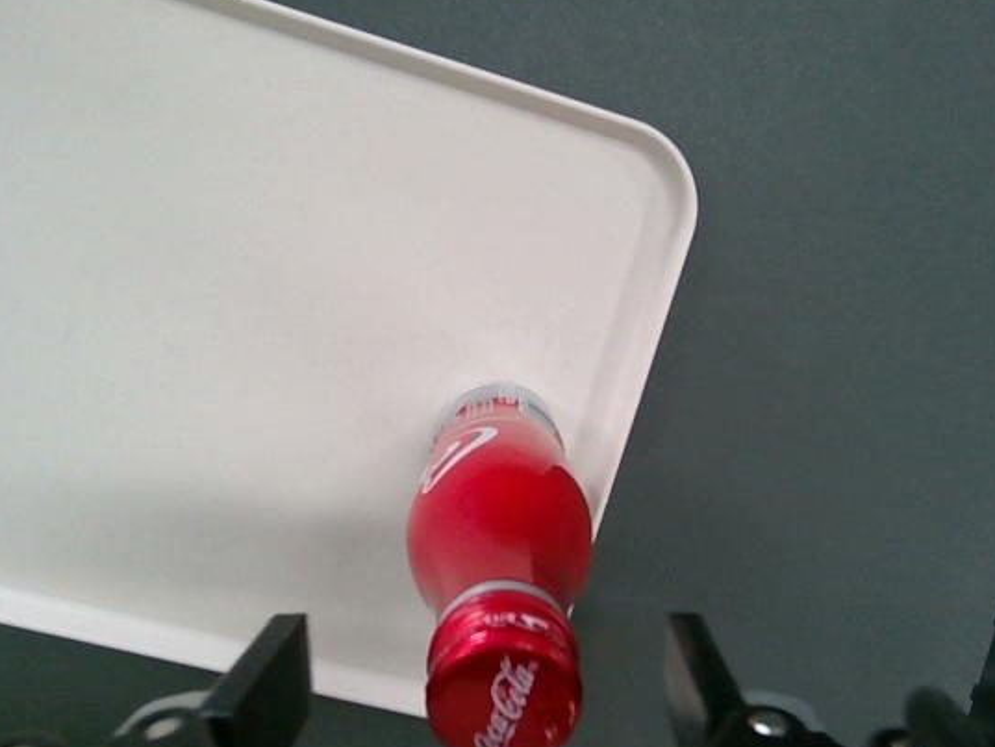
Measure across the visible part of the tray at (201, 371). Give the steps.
Real span ≈ 25.4 cm
Edges: (181, 659), (323, 21)
Span in the image = √((323 − 181)² + (659 − 21)²) = 654 px
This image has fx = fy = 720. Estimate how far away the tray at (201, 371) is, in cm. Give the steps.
Depth = focal length × real span / span in the image = 720 × 25.4 / 654 = 28.0 cm
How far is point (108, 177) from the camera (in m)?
0.27
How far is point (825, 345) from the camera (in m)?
0.30
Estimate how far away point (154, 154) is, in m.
0.27
